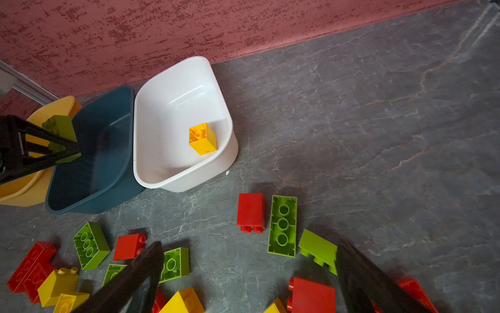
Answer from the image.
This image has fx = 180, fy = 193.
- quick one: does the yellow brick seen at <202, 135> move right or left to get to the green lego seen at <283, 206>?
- right
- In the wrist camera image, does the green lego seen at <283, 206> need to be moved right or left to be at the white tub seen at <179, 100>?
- left
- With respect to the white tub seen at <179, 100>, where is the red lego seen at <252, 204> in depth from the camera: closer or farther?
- closer
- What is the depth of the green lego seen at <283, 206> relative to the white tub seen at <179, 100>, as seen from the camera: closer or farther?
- closer
